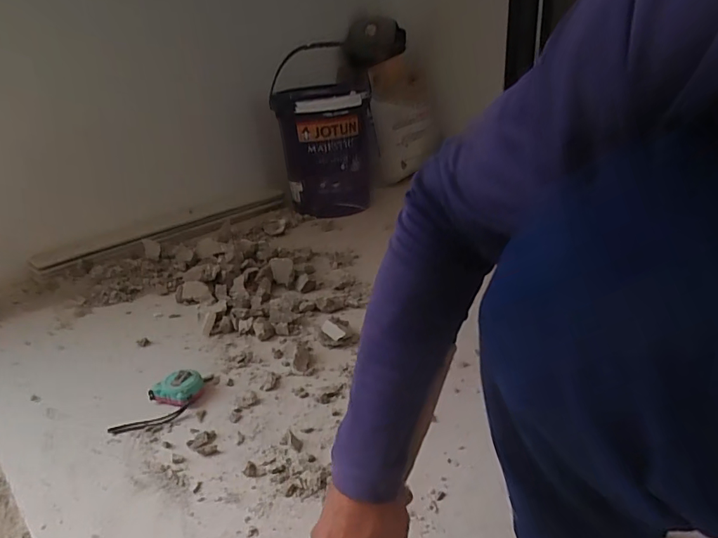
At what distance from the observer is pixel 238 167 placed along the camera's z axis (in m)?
1.583

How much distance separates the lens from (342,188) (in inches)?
61.03

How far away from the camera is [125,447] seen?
0.691 meters

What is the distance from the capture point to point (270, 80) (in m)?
1.524

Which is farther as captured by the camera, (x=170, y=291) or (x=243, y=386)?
(x=170, y=291)

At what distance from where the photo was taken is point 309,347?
0.903 m

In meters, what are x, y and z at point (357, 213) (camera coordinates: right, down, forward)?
(-0.007, -0.179, 1.573)

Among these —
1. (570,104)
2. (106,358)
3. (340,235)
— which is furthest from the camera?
(340,235)

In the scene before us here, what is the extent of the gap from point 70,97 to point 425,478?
1.047 metres

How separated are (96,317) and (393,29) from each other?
1.549 metres

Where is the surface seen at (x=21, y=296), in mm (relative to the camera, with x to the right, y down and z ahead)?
(-817, 67, 1142)

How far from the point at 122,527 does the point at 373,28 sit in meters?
1.794

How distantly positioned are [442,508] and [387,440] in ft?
0.816

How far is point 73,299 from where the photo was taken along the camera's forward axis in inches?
44.25

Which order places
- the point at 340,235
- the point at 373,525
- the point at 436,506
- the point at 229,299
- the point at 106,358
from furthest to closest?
the point at 340,235 → the point at 229,299 → the point at 106,358 → the point at 436,506 → the point at 373,525

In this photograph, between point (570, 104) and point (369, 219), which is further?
point (369, 219)

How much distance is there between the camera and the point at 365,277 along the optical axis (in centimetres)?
115.9

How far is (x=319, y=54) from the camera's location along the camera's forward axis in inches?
64.51

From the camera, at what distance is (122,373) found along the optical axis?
2.808 feet

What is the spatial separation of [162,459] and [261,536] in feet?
0.644

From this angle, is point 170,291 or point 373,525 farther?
point 170,291

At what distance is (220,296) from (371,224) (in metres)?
0.577

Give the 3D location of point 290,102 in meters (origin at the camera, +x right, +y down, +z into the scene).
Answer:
(-0.204, -0.489, 1.427)
